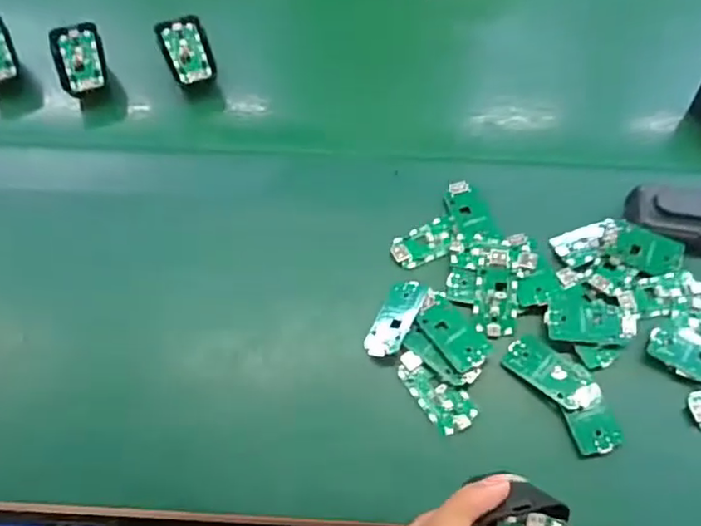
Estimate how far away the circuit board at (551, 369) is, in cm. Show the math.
Edges: (511, 342), (597, 404)
True span ≈ 7.4 cm
Span in pixels = √((597 - 511)² + (404 - 342)²) = 106 px
Focal length ≈ 590 px
Depth = focal length · true span / span in pixels = 590 · 7.4 / 106 = 41.2 cm
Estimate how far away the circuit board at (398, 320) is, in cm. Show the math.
Edges: (419, 282), (370, 358)
True span ≈ 6.5 cm
Span in pixels = √((419 - 370)² + (358 - 282)²) = 90 px
Depth = focal length · true span / span in pixels = 590 · 6.5 / 90 = 42.6 cm
